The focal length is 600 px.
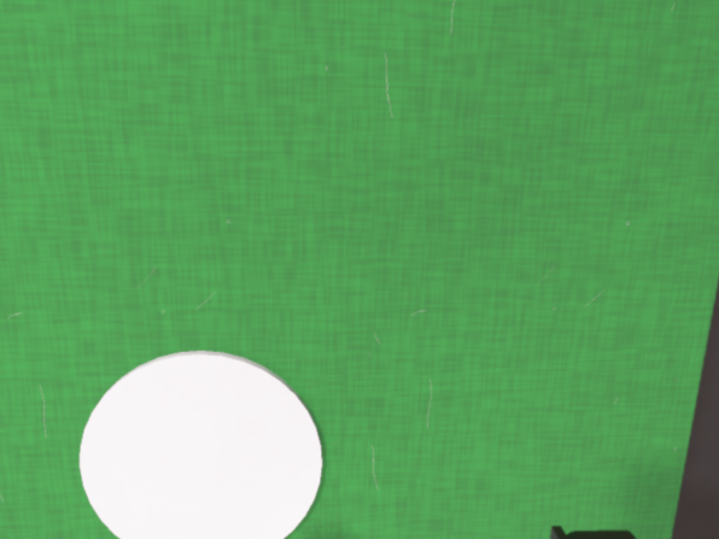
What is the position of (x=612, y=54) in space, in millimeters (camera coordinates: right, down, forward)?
(90, -77, 219)

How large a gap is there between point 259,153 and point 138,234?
0.053 m

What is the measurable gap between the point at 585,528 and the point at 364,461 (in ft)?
0.346

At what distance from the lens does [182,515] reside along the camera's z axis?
0.241m

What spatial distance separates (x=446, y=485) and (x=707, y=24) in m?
0.202

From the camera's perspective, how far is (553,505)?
26.3 cm

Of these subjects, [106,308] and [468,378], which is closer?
[106,308]

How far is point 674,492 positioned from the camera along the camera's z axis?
26.8 cm

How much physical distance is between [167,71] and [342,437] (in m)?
0.153

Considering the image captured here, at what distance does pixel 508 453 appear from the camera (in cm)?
25.5

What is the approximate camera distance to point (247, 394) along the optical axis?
23.1cm

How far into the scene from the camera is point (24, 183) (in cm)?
20.7

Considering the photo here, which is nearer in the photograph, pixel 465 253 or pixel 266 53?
pixel 266 53

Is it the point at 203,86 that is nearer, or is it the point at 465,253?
the point at 203,86

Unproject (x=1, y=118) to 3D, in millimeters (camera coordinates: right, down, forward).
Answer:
(-122, -51, 201)

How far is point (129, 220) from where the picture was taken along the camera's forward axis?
21.4 cm

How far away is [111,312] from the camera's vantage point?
22.2cm

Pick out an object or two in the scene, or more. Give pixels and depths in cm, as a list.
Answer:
- coaster [200,458]: 23.5 cm
